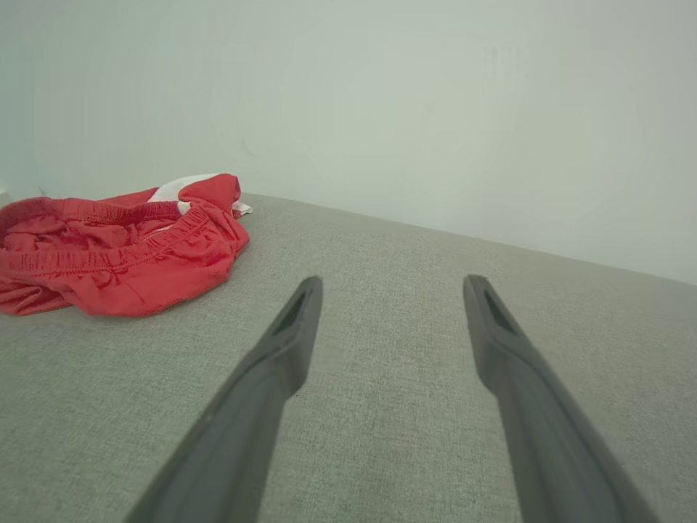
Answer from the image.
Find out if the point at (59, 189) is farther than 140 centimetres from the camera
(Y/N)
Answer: N.
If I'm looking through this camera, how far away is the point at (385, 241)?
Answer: 41 centimetres.
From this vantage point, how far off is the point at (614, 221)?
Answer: 59 centimetres.
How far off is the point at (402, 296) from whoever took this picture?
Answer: 31 centimetres.
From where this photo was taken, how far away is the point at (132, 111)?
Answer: 70 centimetres.
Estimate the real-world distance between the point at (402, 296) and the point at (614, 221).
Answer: 54 centimetres.
